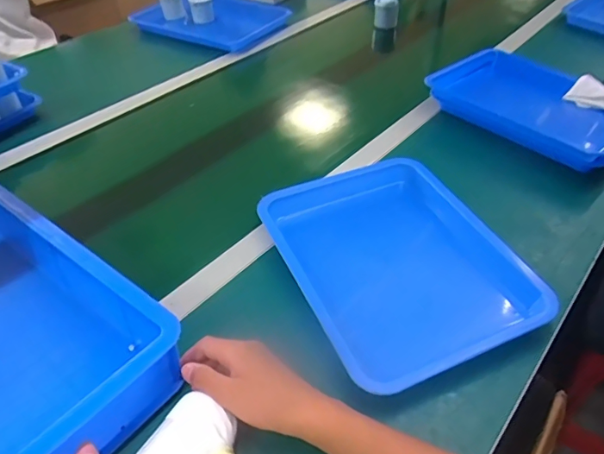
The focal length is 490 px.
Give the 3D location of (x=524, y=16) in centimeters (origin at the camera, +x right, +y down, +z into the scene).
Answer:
(61.6, -58.1, 133.1)

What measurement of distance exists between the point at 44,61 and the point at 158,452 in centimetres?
109.2

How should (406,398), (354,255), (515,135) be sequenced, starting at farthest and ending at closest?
(515,135) → (354,255) → (406,398)

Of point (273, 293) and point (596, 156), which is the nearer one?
point (273, 293)

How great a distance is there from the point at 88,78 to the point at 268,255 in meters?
0.886

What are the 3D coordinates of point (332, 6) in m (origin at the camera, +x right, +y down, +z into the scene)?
(0.089, -0.642, 1.430)

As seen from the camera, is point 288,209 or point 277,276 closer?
point 277,276

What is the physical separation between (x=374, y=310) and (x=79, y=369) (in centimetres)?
34.0

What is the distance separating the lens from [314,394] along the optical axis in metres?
0.448

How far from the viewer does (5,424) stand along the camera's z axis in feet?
1.628

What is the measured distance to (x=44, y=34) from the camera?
54.42 inches

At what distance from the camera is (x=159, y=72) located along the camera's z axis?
1.281 meters

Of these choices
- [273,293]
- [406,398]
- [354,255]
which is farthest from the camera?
[354,255]

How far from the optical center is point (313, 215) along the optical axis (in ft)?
2.301

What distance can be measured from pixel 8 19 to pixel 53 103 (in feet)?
0.868

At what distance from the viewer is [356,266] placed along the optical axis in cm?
66.0

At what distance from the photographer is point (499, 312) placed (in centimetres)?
56.5

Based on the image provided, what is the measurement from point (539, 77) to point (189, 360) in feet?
2.658

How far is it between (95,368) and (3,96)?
586 millimetres

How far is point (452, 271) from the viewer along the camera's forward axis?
2.038 ft

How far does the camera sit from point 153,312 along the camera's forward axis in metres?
0.475

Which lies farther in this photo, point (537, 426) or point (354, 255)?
point (537, 426)

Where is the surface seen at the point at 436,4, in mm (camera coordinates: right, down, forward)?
(511, -841, 1839)
